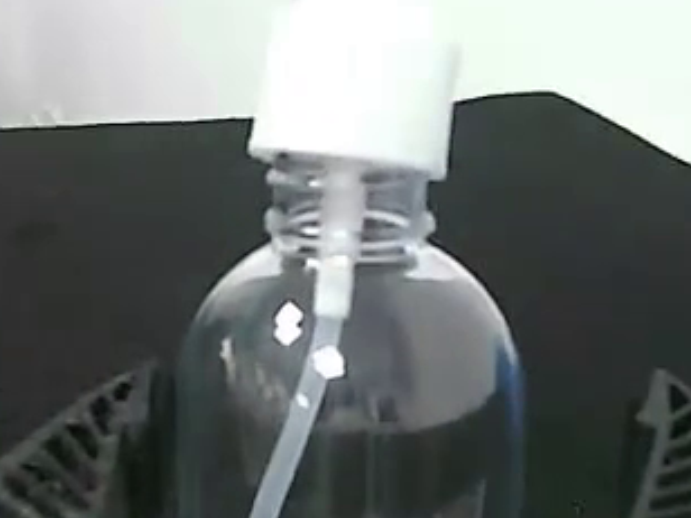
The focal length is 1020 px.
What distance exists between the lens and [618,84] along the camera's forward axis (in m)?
0.562

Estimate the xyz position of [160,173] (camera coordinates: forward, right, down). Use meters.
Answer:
(0.376, -0.069, -0.032)

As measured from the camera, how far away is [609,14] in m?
0.561

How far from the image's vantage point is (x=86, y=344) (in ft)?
0.903

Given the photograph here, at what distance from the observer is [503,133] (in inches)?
18.66

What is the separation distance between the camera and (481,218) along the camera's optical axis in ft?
1.265

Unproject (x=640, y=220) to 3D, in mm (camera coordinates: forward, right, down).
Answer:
(404, 114, -15)

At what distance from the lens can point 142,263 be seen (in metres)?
0.318

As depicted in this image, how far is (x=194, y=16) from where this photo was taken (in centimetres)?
99.7

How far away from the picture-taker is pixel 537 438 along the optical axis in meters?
0.266

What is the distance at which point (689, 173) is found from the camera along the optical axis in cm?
45.6

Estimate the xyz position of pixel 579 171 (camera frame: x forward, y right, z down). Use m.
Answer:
(0.441, 0.100, -0.038)
